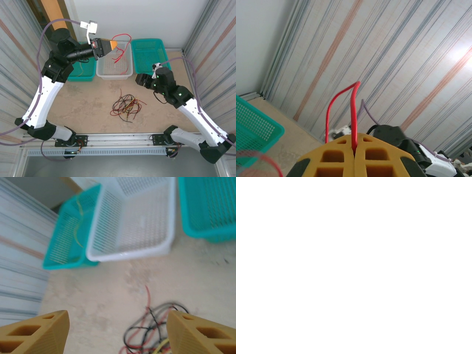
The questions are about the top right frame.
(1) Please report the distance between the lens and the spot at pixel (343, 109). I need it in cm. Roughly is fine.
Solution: 80 cm
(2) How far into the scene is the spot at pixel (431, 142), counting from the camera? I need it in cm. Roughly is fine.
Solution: 73 cm
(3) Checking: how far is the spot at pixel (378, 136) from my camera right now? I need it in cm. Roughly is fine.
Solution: 29 cm
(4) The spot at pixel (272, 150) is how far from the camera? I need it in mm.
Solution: 620 mm
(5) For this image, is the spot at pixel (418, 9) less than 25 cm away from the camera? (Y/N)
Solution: N
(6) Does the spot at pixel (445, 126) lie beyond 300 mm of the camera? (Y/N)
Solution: Y
